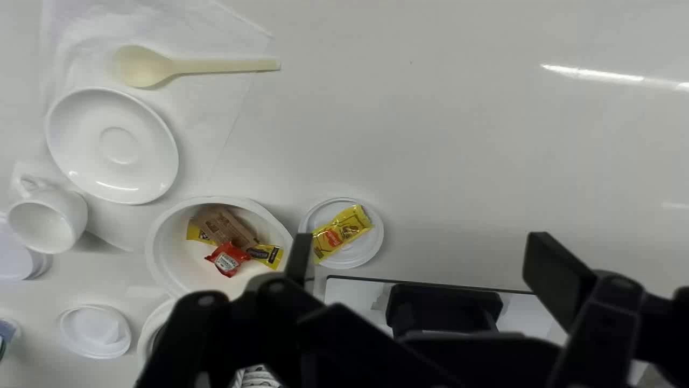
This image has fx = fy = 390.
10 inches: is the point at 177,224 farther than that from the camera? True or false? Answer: True
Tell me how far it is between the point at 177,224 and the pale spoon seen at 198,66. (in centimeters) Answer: About 16.0 centimeters
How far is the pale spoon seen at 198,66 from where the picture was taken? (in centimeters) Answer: About 36.3 centimeters
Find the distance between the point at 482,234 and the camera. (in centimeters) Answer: About 47.8 centimeters
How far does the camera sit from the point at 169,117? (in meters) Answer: About 0.385 meters
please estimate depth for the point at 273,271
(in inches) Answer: About 17.8 inches
